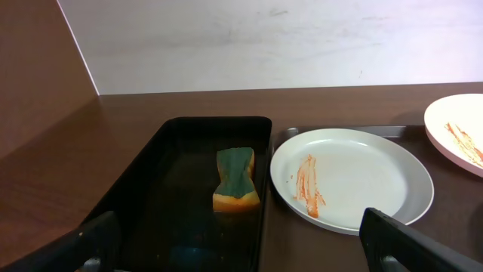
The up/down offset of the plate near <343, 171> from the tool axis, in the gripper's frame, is 12 cm down.
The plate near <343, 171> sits 28 cm from the gripper's fingertips.
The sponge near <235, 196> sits 19 cm from the gripper's fingertips.
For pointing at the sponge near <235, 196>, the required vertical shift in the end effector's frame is down.
